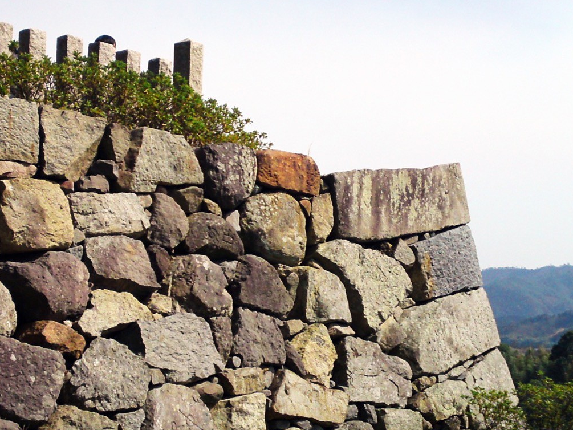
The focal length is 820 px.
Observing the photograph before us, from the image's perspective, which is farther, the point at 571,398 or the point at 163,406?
the point at 571,398

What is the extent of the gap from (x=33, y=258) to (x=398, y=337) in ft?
14.2

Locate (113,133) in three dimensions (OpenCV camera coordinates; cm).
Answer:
(-151, -71, 705)

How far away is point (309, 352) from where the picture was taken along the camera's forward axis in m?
8.27

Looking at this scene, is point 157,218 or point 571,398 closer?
point 157,218

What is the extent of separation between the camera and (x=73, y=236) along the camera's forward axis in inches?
259

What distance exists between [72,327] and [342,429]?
321cm

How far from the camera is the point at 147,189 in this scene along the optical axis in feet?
23.8

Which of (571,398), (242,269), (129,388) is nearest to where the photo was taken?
(129,388)

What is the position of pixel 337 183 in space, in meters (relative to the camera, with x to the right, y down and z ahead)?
(0.53, -0.34, 8.82)

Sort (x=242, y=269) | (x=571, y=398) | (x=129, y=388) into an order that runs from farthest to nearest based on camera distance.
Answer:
(x=571, y=398), (x=242, y=269), (x=129, y=388)

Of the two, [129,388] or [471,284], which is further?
[471,284]

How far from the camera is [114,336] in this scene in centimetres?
683

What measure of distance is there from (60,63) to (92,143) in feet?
3.01

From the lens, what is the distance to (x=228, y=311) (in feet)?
25.2

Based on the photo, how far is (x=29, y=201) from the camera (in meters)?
6.27

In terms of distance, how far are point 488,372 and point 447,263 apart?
4.44 ft

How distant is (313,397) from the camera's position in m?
8.17

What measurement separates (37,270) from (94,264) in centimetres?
54

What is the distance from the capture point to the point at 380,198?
920 cm

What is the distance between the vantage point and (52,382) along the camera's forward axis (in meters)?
6.17

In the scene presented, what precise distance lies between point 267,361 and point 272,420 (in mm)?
562

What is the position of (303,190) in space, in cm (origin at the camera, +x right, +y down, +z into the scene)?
(16, -26, 856)
